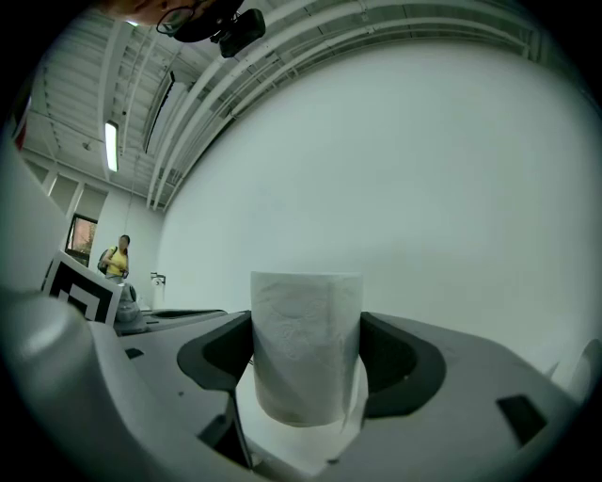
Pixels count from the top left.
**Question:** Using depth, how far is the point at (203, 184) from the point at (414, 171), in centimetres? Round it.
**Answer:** Roughly 126 cm in a straight line.

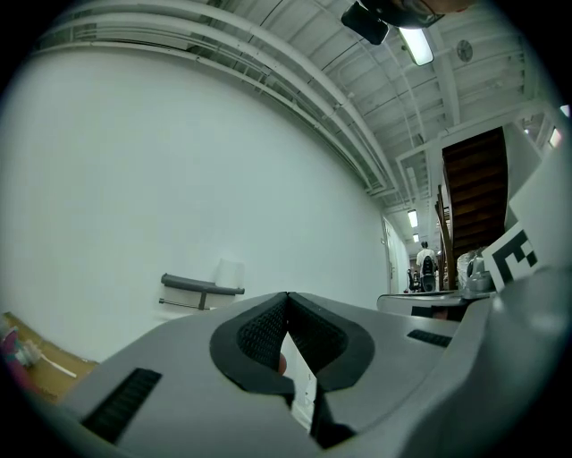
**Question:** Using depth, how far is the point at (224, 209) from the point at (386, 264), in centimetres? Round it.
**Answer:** Roughly 282 cm in a straight line.

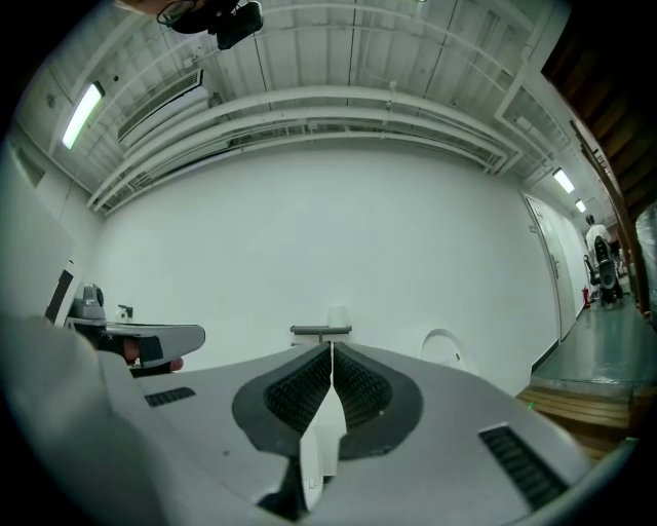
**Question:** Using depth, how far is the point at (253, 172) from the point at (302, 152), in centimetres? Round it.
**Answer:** Roughly 47 cm in a straight line.

